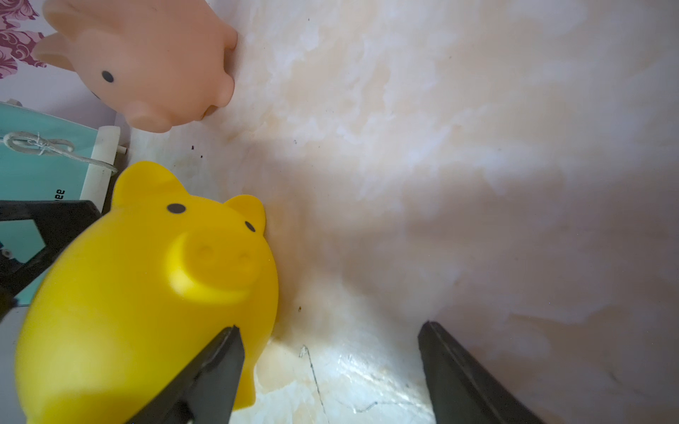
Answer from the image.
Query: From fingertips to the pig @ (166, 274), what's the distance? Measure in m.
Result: 0.071 meters
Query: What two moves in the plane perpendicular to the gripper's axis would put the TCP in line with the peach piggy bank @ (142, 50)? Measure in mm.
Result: left: 130 millimeters, then up: 103 millimeters
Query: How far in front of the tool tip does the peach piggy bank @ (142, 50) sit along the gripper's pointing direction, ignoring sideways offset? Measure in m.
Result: 0.125 meters
